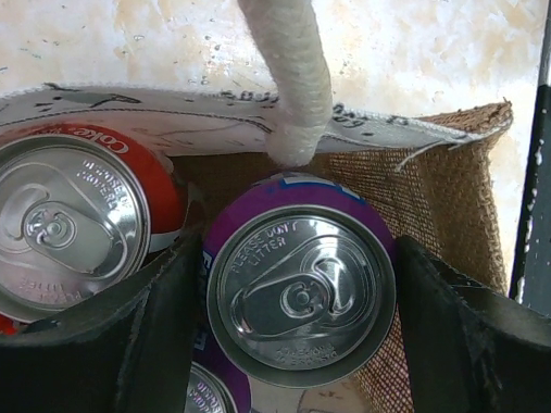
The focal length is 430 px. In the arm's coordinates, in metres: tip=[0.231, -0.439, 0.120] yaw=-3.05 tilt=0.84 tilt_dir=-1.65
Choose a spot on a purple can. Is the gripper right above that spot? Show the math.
Purple can: pixel (300, 287)
Going straight down, the gripper lands at: (302, 242)
Gap right in the image: about -0.006 m
Gap up in the image: about -0.007 m
Image right, in the arm's axes = (cos(yaw), sin(yaw)) = (cos(-3.05), sin(-3.05)) = (-0.996, -0.091)
Image up, in the arm's axes = (-sin(yaw), cos(yaw)) = (0.091, -0.996)
Move = gap right * image right + gap up * image up = -0.006 * (-0.996, -0.091) + (-0.007) * (0.091, -0.996) = (0.005, 0.008) m
Target = tip + move = (0.231, -0.439) + (0.005, 0.008) = (0.236, -0.431) m
Distance to move = sqrt(0.005^2 + 0.008^2) = 0.009 m
Lined up (within 0.02 m)? 0.009 < 0.02, so yes
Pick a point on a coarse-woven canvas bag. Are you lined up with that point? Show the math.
Coarse-woven canvas bag: pixel (221, 102)
Going straight down, the gripper lands at: (302, 242)
Gap right in the image: about -0.026 m
Gap up in the image: about 0.042 m
Image right, in the arm's axes = (cos(yaw), sin(yaw)) = (cos(-3.05), sin(-3.05)) = (-0.996, -0.091)
Image up, in the arm's axes = (-sin(yaw), cos(yaw)) = (0.091, -0.996)
Move = gap right * image right + gap up * image up = -0.026 * (-0.996, -0.091) + 0.042 * (0.091, -0.996) = (0.030, -0.039) m
Target = tip + move = (0.231, -0.439) + (0.030, -0.039) = (0.261, -0.478) m
Distance to move = sqrt(0.030^2 + (-0.039)^2) = 0.049 m
Lined up (within 0.02 m)? 0.049 >= 0.02, so no
